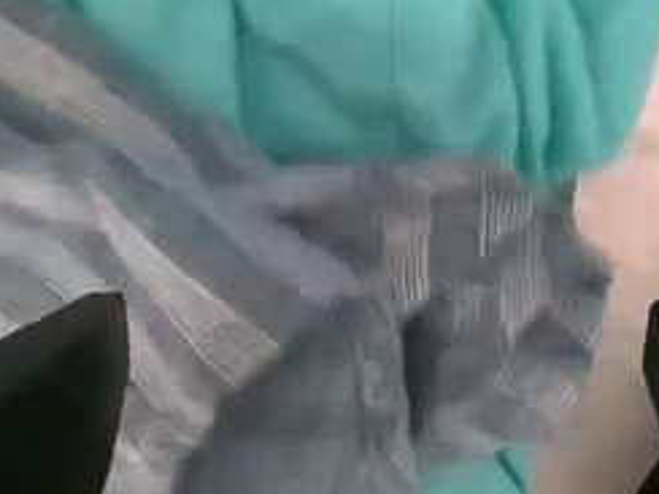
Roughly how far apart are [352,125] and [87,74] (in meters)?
0.048

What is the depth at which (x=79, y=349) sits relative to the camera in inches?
3.47

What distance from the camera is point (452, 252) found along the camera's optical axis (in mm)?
150

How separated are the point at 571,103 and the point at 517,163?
0.051 feet

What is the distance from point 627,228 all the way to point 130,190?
157 millimetres

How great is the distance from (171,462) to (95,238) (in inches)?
1.67

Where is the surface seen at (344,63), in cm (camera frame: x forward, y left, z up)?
(15.3, -0.3, 3.3)

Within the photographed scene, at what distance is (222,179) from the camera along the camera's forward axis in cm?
14.6

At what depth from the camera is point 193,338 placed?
0.150 meters

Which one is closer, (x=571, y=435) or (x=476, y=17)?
(x=476, y=17)

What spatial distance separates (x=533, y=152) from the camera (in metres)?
0.162

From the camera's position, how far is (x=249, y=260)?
147 millimetres

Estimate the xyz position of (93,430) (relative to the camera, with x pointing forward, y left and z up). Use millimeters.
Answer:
(93, 25, -19)

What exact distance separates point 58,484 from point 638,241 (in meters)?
0.202

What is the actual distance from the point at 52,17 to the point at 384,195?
0.204 feet

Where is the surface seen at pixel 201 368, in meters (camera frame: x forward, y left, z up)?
(0.152, 0.022, -0.021)

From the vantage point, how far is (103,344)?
0.095 meters

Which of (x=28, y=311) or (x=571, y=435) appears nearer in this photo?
(x=28, y=311)

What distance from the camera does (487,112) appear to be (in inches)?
6.09

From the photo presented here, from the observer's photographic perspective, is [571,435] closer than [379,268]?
No

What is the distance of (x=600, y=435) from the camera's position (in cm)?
26.6
